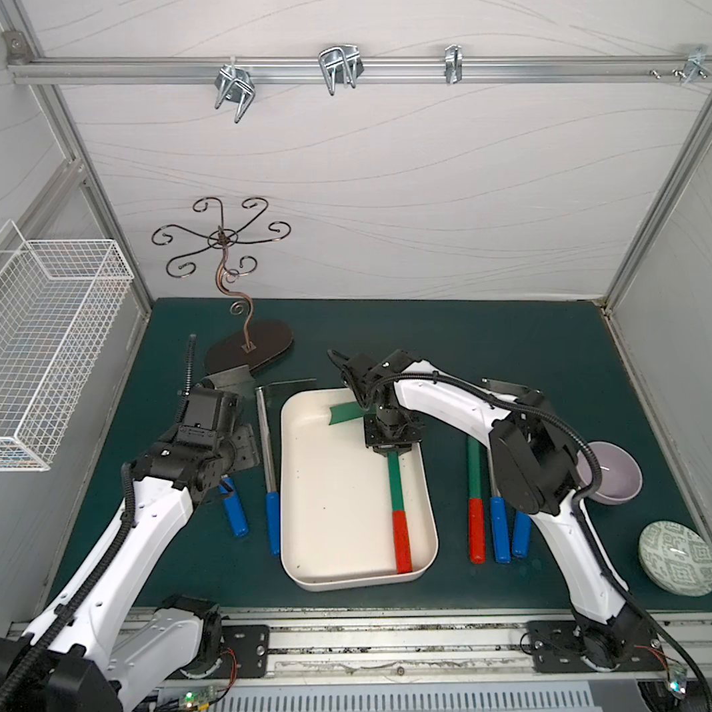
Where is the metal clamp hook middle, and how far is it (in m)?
(343, 65), 0.782 m
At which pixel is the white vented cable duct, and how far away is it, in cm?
(584, 700), 71.9 cm
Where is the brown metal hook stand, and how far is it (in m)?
(251, 347), 1.121 m
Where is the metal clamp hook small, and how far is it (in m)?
(453, 67), 0.795 m
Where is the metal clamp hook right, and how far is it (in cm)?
(697, 64), 78.0 cm
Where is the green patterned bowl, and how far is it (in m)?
(677, 557), 0.836 m
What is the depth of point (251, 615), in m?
0.818
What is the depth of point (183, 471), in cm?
55.1
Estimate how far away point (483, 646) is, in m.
0.772
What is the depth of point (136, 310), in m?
1.245
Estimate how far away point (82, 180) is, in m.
0.956
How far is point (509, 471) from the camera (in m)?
0.576
